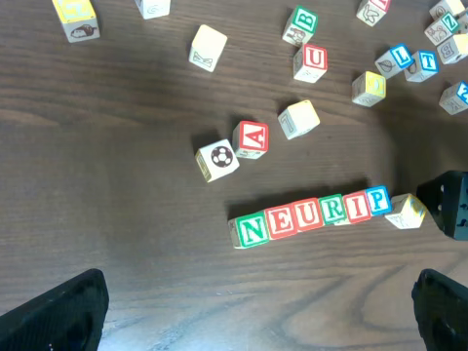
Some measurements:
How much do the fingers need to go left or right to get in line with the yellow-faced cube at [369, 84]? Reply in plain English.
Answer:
That's 13.5 cm right.
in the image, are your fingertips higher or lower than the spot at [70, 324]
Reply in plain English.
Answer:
In the image, the fingertips appear higher than the spot at [70, 324].
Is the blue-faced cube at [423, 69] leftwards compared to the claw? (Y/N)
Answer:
N
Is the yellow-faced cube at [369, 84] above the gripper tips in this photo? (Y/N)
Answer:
Y.
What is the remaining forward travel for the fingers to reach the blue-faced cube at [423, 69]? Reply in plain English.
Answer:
37.4 cm more.
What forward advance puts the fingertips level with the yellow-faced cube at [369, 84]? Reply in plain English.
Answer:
That'd be 32.4 cm.
